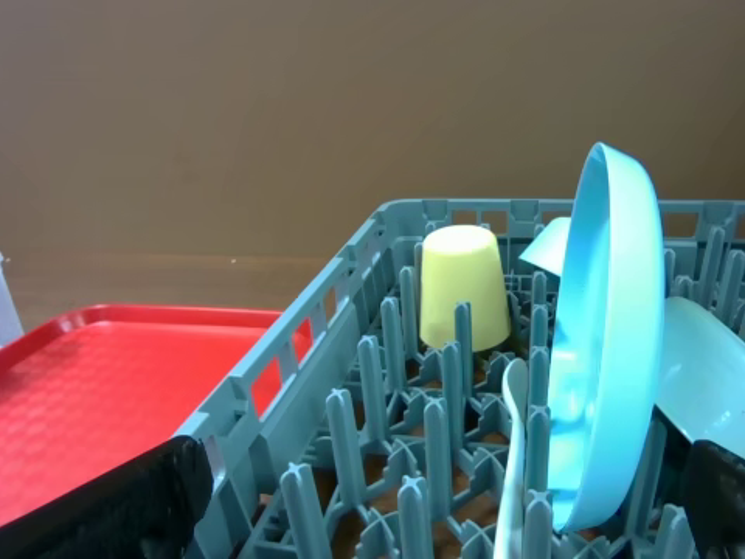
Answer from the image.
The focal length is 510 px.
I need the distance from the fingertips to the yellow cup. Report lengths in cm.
28.2

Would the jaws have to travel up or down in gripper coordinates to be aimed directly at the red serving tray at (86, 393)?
down

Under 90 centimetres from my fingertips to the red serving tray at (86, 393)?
yes

